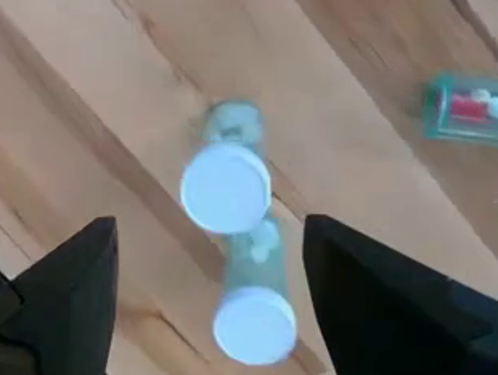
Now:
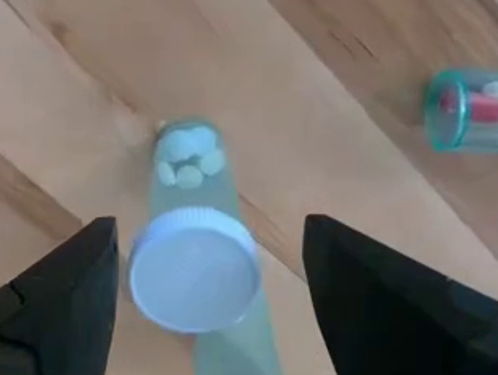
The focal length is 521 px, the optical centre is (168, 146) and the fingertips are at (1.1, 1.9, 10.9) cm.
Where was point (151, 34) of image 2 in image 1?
[215, 32]
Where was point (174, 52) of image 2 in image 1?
[230, 46]
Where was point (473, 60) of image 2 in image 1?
[464, 70]
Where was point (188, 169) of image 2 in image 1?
[233, 138]
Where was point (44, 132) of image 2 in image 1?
[129, 101]
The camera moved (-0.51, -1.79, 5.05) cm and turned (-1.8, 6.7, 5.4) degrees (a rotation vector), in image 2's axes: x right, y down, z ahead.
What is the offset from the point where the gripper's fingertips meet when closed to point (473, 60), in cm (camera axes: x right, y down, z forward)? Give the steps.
Match in image 1: (464, 70)
Lens distortion: small
Without the rotation = (464, 70) rotated by (1.8, -6.7, -5.4) degrees = (381, 34)
Shift in x = 381 - 473 = -92 px
Pixels from centre = 381 - 168 = 213 px
Depth = (focal length · move right - pixels from centre · move ahead) / shift = (521 · (-0.51) - 213 · 5.05) / (-92) = (-265.71 - 1075.65) / (-92) = -1341.36 / (-92) = 14.6 cm
Right of the camera = (x - centre x) · depth / focal length = (473 - 168) · 14.6 / 521 = 8.5 cm
Down from the camera = (y - centre y) · depth / focal length = (60 - 146) · 14.6 / 521 = -2.4 cm
From the fingertips = (right, down, depth) - fingertips = (8.5, -2.4, 14.6) - (1.1, 1.9, 10.9) = (7.4, -4.3, 3.7) cm
Would the fingertips close on that exact spot? no
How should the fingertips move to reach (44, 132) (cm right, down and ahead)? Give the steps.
Match in image 1: (129, 101)
Lens distortion: small
Without the rotation = (129, 101) rotated by (1.8, -6.7, -5.4) degrees = (62, 90)
Shift in y = 90 - 132 = -42 px
Pixels from centre = 90 - 146 = -56 px
Depth = (focal length · move down - pixels from centre · move ahead) / shift = (521 · (-1.79) - (-56) · 5.05) / (-42) = (-932.59 - (-282.8)) / (-42) = -649.79 / (-42) = 15.5 cm
Right of the camera = (x - centre x) · depth / focal length = (44 - 168) · 15.5 / 521 = -3.7 cm
Down from the camera = (y - centre y) · depth / focal length = (132 - 146) · 15.5 / 521 = -0.4 cm
From the fingertips = (right, down, depth) - fingertips = (-3.7, -0.4, 15.5) - (1.1, 1.9, 10.9) = (-4.8, -2.3, 4.6) cm
Would the fingertips close on that exact spot? no
